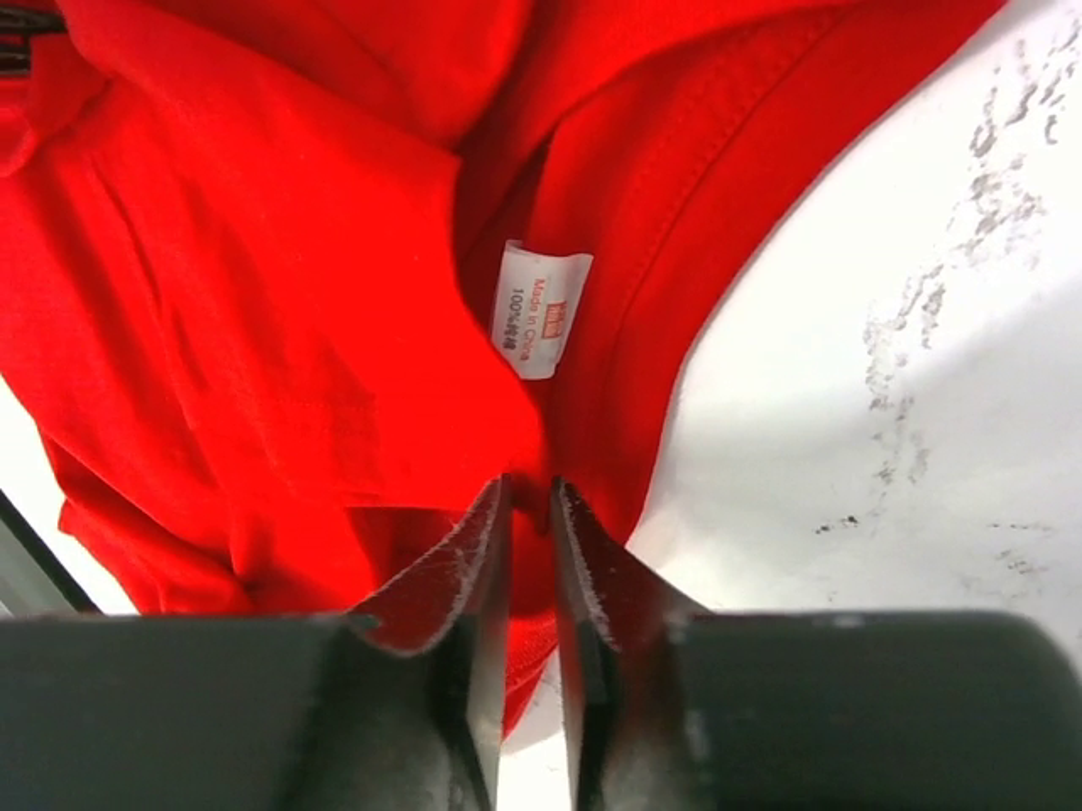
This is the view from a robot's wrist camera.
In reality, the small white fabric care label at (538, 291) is 0.6 inches wide.
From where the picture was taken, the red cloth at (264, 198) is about 5.8 inches away.
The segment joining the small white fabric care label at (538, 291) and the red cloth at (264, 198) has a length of 2.6 inches.
